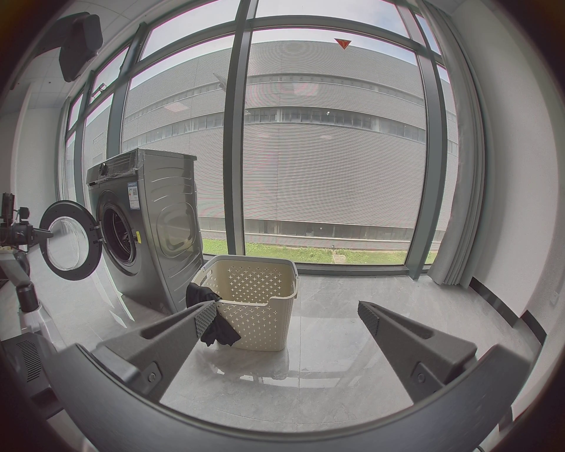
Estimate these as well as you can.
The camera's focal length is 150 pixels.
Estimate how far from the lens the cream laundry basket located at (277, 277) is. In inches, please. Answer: 27.2
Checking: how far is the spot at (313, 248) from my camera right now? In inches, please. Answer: 44.9
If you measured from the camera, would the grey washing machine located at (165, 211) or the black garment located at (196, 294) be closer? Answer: black garment
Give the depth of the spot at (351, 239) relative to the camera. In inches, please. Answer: 43.1
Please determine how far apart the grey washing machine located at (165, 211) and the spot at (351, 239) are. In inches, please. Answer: 46.4
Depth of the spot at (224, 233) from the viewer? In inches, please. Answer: 45.5
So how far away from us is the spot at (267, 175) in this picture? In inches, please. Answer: 39.4
